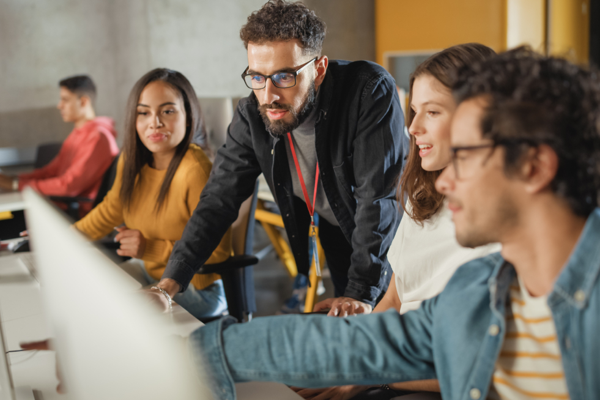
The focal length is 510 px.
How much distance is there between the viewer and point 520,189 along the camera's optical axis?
648mm

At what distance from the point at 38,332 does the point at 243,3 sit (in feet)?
15.6

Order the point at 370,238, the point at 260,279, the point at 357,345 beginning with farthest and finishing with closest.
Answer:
the point at 260,279, the point at 370,238, the point at 357,345

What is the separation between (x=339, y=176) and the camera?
62.4 inches

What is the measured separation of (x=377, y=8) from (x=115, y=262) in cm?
518

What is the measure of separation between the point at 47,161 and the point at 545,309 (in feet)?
14.4

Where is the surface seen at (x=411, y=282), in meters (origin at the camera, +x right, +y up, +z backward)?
(0.26, -0.20, -1.19)

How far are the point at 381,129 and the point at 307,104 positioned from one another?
0.23 m

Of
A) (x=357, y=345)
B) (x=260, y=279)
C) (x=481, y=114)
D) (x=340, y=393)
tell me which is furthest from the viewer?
(x=260, y=279)

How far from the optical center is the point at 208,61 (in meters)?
5.22

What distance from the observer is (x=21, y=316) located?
1266 mm

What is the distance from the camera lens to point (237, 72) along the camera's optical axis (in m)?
5.37

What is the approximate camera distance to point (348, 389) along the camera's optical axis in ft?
3.62

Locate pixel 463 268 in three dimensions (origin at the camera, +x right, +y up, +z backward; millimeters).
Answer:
(263, -109, -811)

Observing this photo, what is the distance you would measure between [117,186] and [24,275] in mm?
515

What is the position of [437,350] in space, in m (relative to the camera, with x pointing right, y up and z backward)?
(0.21, -0.23, -0.79)

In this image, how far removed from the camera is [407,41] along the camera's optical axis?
573 cm

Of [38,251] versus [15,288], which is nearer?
[38,251]

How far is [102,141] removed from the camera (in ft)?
10.8

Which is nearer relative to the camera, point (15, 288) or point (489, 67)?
point (489, 67)

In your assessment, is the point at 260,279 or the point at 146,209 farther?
the point at 260,279

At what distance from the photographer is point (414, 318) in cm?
83

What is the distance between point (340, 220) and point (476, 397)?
953 mm
